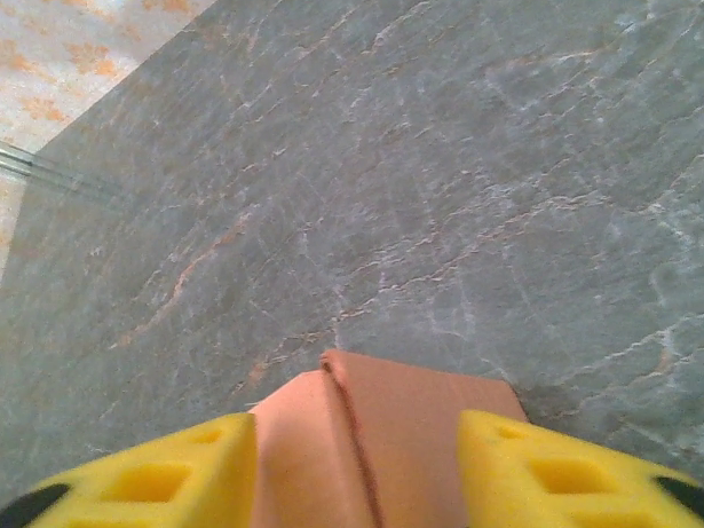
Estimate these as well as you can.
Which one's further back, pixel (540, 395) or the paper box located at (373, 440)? pixel (540, 395)
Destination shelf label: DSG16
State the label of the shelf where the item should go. The item should go to the shelf labelled DSG16.
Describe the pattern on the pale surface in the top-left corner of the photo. Orange floral print
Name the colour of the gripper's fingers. Yellow
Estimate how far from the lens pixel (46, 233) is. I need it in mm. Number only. 550
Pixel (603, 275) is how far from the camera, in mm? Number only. 158
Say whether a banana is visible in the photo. No, there is no banana visible in the photo.
